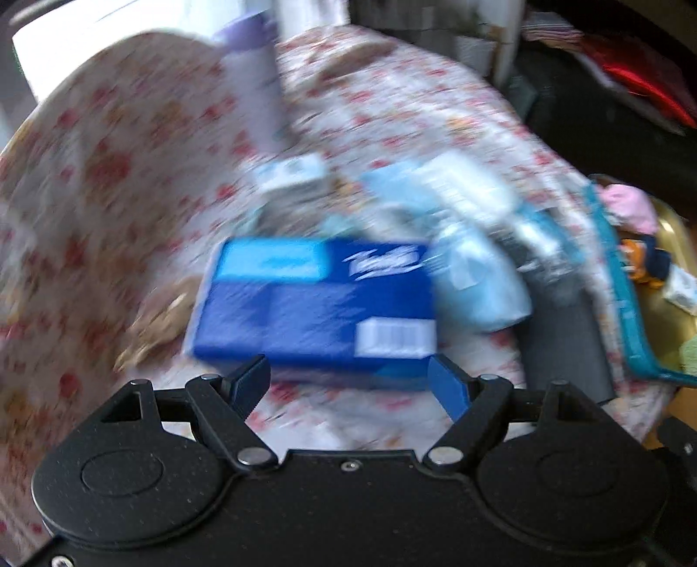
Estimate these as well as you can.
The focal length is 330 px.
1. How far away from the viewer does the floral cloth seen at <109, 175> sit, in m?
The camera is 0.232m from the floral cloth seen at <109, 175>.
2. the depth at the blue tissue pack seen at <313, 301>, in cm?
Close to 19.0cm.
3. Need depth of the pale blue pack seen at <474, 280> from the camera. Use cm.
The pale blue pack seen at <474, 280> sits about 18.1cm away.
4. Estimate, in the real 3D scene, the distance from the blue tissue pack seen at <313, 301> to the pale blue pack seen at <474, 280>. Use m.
Approximately 0.095m.
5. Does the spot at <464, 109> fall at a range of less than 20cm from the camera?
no
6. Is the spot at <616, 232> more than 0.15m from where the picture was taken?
yes
